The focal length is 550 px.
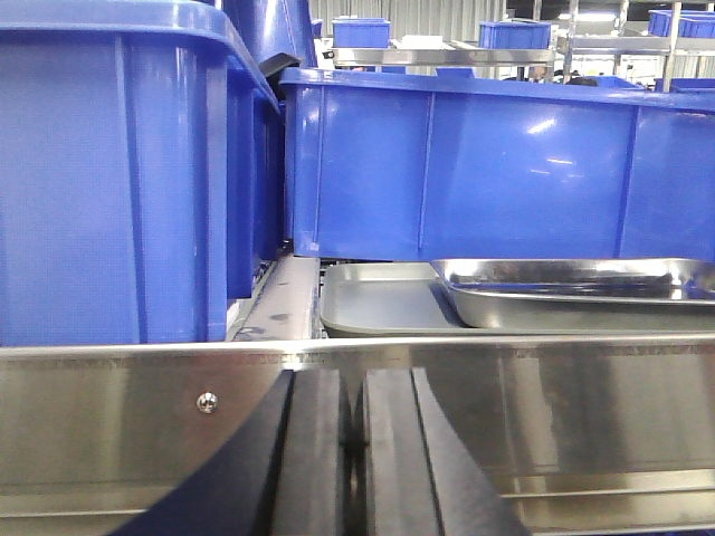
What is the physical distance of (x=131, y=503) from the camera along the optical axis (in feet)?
0.786

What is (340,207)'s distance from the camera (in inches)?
20.46

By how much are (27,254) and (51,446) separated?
9.0 cm

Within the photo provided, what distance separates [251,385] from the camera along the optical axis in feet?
0.795

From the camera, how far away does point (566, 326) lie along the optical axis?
328 millimetres

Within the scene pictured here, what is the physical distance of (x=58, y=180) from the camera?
0.253 metres

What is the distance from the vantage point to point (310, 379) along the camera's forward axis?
0.336ft

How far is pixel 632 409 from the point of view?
0.262 meters

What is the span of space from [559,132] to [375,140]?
0.566 ft

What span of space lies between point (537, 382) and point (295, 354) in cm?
11.4

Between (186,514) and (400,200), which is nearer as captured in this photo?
(186,514)

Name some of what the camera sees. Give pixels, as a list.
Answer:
- shinier tray [581, 288]
- duller flat tray [380, 303]

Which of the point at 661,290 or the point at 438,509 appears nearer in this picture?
the point at 438,509

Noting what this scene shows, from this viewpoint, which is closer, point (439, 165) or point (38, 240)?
point (38, 240)

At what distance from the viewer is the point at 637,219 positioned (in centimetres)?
54.6

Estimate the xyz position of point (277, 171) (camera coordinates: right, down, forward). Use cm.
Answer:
(-6.5, -7.0, 52.8)

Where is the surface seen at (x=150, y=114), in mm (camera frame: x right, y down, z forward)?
(-88, -59, 252)

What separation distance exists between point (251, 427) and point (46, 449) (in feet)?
0.616
